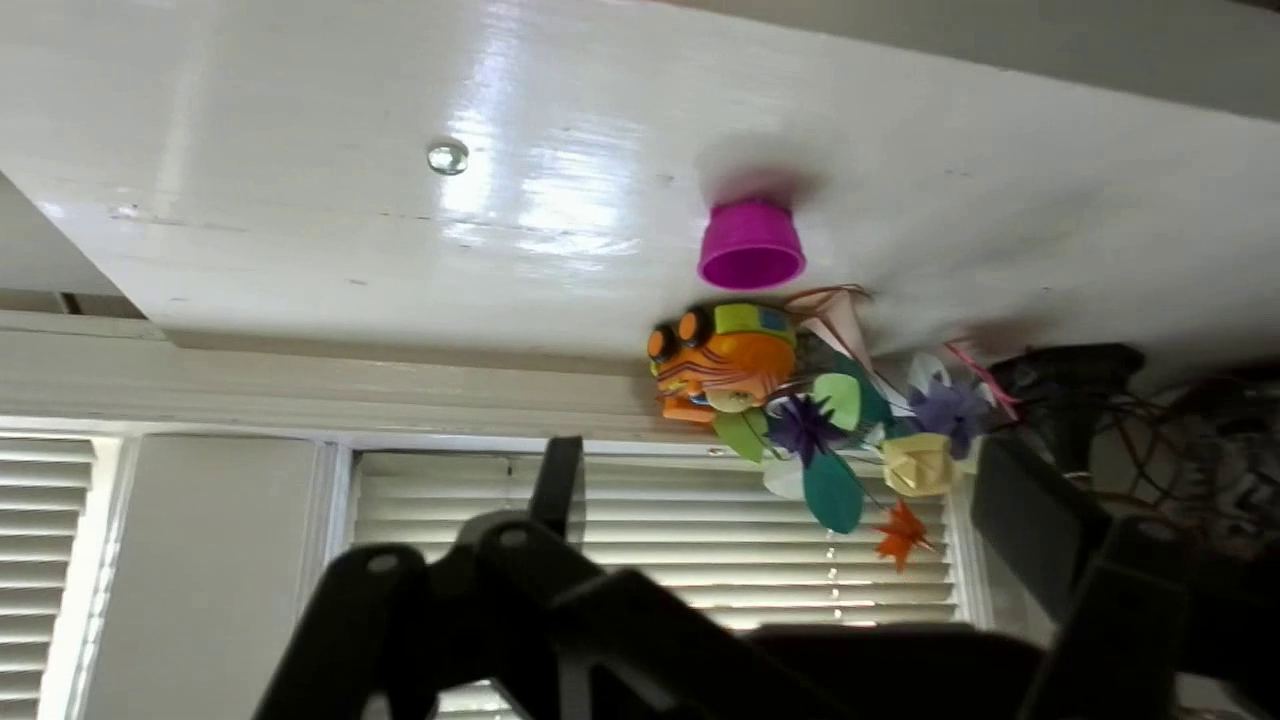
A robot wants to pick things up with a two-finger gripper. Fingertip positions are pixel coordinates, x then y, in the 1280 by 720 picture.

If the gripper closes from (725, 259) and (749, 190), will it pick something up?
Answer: Yes

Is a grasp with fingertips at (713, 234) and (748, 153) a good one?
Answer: No

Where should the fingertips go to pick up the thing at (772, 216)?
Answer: [[678, 234], [821, 221]]

